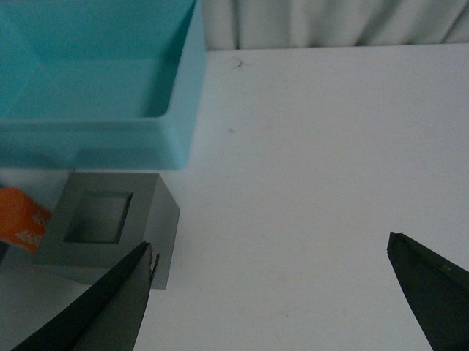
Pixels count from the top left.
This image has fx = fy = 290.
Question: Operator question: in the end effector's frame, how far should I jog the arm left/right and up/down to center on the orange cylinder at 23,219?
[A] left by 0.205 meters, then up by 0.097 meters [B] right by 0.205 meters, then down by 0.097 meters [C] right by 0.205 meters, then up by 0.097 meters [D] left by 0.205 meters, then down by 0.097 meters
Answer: [D] left by 0.205 meters, then down by 0.097 meters

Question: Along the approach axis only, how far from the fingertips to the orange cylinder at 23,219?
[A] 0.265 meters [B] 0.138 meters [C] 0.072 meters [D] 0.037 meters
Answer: [B] 0.138 meters

